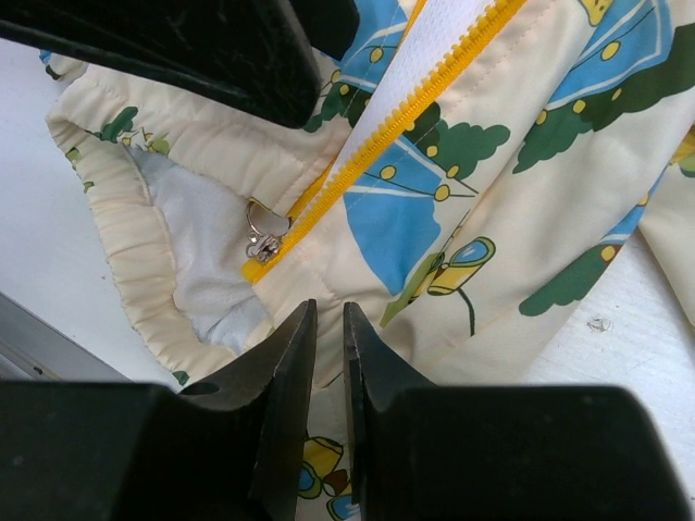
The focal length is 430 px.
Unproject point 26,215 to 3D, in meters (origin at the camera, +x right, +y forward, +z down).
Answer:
(-0.193, 0.254, -0.027)

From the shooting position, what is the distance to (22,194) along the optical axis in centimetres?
26.1

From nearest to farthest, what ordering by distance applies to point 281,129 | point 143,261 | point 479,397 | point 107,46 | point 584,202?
point 479,397 < point 107,46 < point 584,202 < point 281,129 < point 143,261

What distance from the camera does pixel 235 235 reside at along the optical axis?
0.577 ft

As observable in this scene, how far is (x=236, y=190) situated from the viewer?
17.0cm

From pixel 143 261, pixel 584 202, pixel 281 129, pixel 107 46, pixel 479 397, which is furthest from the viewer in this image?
pixel 143 261

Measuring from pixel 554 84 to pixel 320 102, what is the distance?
0.08 metres

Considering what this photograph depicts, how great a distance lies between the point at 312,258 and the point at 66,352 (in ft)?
0.51

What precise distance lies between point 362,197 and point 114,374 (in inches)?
6.06

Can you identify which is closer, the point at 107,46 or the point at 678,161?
the point at 107,46

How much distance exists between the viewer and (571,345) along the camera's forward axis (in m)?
0.15

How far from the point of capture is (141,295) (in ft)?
0.61

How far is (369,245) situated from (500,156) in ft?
0.17

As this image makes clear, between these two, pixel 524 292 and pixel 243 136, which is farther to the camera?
pixel 243 136

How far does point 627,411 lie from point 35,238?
0.975ft

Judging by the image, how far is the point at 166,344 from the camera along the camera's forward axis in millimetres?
180

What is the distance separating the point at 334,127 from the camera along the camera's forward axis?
0.537 feet

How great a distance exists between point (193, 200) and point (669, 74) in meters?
0.17

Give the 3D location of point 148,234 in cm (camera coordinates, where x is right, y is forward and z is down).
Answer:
(-9.1, 19.3, -1.2)

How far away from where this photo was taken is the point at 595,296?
0.15 meters

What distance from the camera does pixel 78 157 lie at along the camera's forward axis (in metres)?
0.21

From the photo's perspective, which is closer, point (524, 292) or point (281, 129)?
point (524, 292)

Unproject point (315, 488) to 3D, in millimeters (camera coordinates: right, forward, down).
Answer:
(-11, 152, 83)
